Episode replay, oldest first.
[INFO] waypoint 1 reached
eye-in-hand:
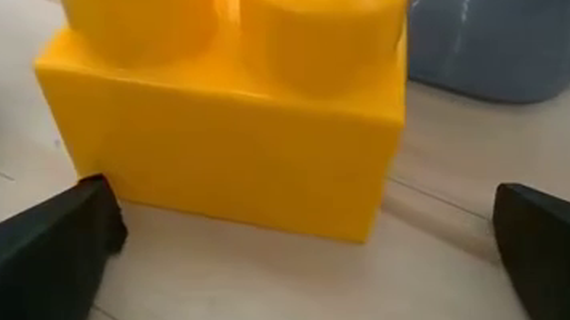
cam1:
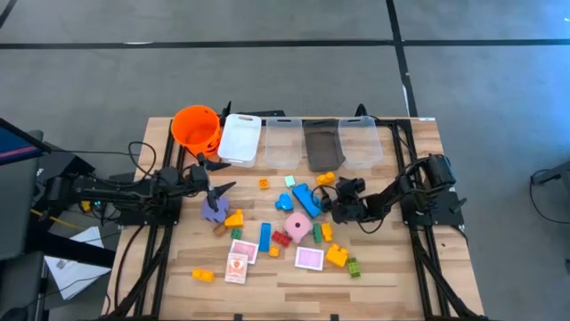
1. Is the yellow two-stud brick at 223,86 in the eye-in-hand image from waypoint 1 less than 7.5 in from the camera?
Yes
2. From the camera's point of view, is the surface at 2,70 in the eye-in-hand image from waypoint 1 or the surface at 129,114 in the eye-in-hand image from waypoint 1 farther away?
The surface at 2,70 in the eye-in-hand image from waypoint 1
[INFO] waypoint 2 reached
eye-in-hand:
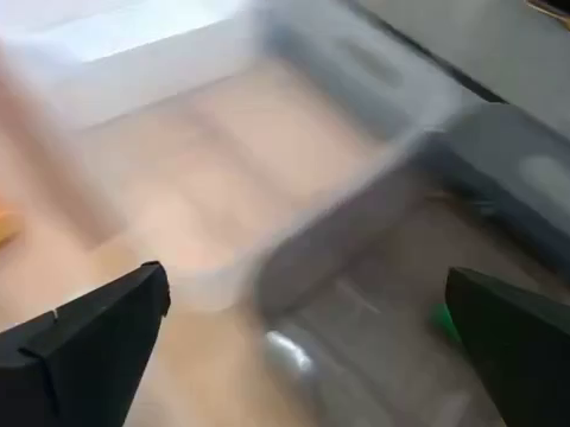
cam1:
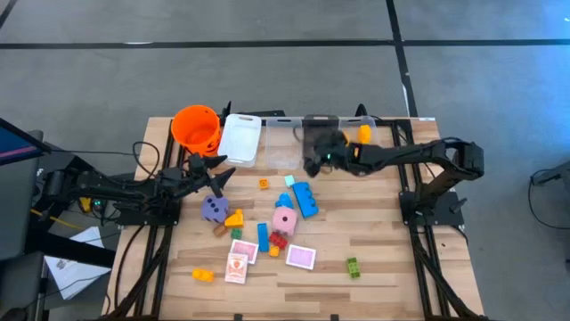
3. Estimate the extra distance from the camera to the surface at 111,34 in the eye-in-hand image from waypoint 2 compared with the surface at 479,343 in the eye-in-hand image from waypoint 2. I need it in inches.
Approx. 9.6 in
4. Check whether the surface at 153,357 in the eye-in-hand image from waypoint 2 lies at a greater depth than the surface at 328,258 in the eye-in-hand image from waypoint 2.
No
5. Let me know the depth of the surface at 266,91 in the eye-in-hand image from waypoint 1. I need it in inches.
Approx. 3.3 in
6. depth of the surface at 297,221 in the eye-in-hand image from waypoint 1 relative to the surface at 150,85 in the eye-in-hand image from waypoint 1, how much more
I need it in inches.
Approx. 1.0 in
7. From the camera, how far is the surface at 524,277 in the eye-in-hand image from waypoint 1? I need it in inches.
Approx. 4.0 in
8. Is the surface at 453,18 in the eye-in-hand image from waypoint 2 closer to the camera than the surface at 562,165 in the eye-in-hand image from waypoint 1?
No
